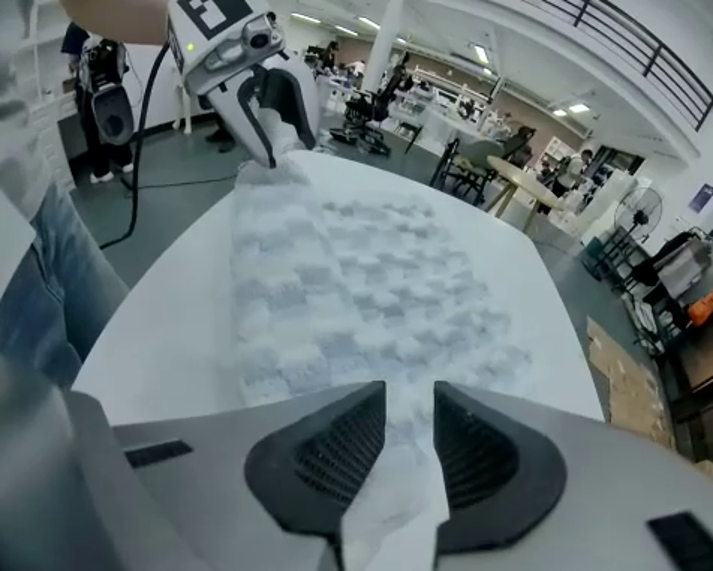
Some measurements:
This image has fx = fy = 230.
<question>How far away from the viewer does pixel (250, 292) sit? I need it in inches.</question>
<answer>8.4 inches</answer>
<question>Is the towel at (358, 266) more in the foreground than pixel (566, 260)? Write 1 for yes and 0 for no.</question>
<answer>1</answer>
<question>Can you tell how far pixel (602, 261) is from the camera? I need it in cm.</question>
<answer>216.7 centimetres</answer>
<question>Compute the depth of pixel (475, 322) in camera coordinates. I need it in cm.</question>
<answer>23.9 centimetres</answer>
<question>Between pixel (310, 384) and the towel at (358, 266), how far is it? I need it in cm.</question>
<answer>13.5 centimetres</answer>
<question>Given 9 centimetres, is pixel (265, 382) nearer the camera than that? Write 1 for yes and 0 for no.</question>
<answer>0</answer>
